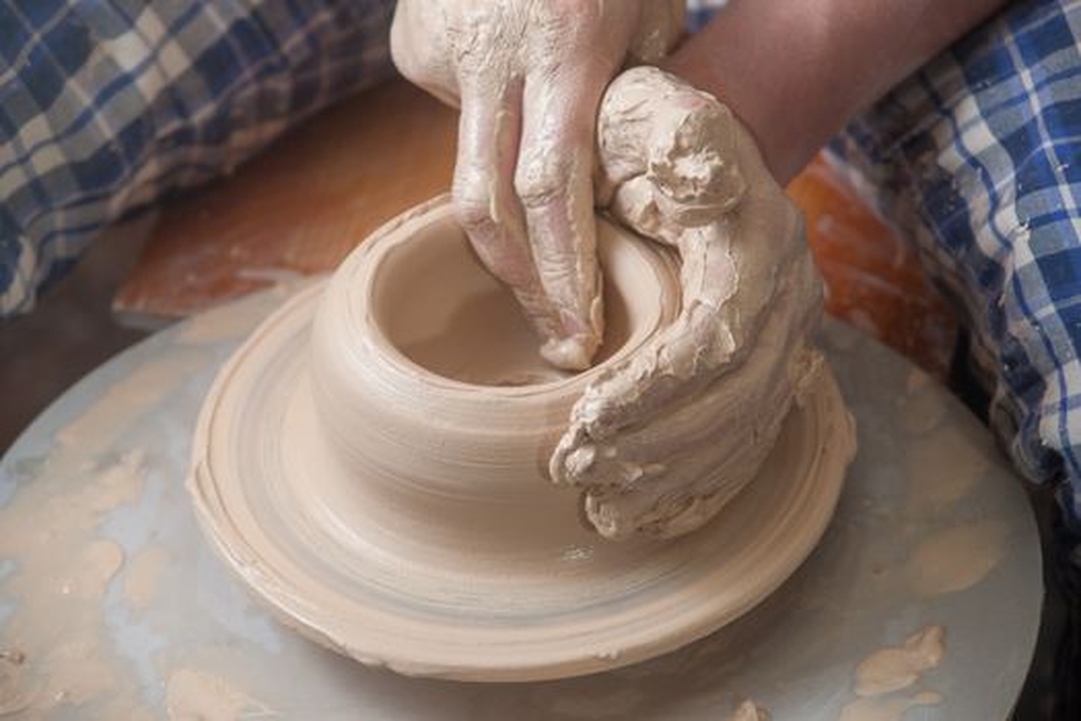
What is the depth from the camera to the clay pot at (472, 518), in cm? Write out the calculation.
Edges: (192, 439), (855, 439)
Real span parallel to the image plane ≈ 20.7 cm
Apparent span = 855 - 192 = 663 px
Focal length ≈ 2280 px
Depth = focal length × real span / apparent span = 2280 × 20.7 / 663 = 71.2 cm
